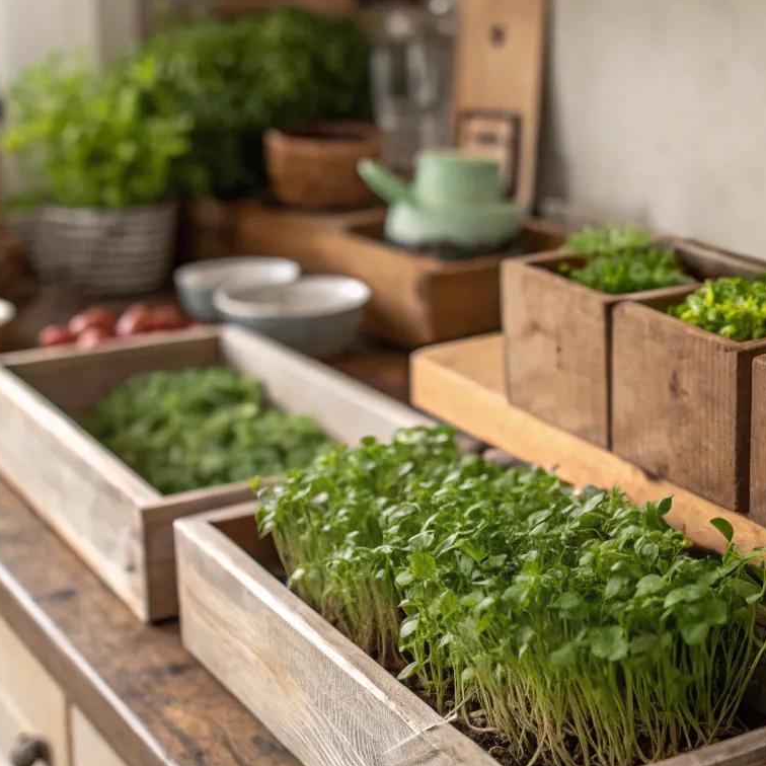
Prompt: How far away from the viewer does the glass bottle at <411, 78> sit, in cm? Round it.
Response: 247cm

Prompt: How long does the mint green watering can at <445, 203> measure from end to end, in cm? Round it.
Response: 16cm

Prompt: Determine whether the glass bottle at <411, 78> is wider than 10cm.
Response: no

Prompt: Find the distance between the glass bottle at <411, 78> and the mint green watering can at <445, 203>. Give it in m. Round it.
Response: 0.31m

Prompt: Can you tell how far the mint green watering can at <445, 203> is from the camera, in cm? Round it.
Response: 220cm

